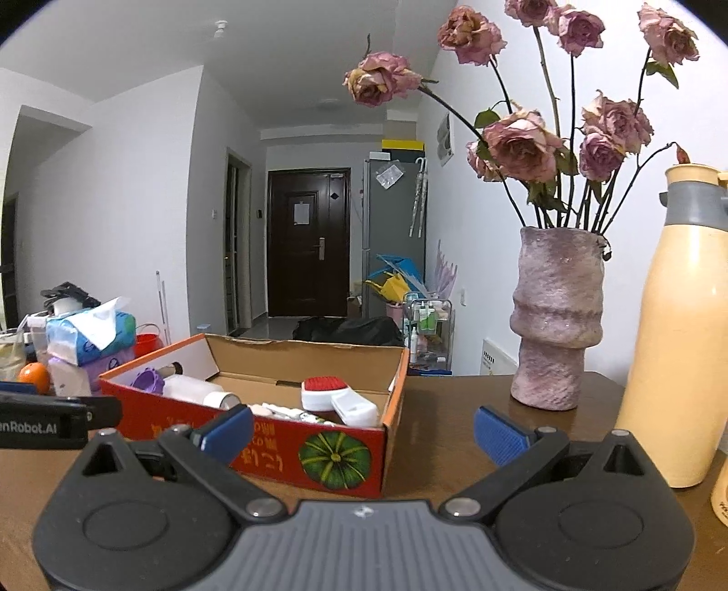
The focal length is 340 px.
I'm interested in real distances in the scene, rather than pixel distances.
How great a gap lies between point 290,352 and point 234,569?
0.45 m

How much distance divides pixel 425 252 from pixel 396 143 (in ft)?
3.53

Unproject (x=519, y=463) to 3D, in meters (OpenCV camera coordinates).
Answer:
(0.037, 0.032, 0.070)

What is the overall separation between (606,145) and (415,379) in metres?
0.42

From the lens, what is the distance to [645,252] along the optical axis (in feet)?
1.52

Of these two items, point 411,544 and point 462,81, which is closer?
point 411,544

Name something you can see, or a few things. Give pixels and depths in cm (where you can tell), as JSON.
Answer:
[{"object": "purple lid", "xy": [148, 382], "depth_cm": 34.0}, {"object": "container", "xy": [196, 391], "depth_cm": 34.9}, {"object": "mottled pink vase", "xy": [558, 318], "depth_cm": 36.4}, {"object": "brush", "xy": [326, 391], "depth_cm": 33.8}, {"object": "box", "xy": [319, 455], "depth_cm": 24.8}, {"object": "grey collar", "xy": [695, 204]}]

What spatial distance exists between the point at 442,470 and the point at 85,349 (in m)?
0.47

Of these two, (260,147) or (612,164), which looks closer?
(612,164)

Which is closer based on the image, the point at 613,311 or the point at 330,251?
the point at 613,311

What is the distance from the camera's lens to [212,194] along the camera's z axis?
2785mm

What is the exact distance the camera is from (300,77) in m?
2.58

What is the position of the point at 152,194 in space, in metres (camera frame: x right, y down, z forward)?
(-1.773, -1.115, 2.251)

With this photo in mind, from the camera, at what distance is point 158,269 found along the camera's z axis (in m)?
2.39

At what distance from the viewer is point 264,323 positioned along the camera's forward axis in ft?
14.03

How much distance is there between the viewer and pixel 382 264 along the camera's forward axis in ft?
9.18

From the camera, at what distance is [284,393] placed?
1.513 ft

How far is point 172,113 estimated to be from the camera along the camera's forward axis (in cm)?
210.5
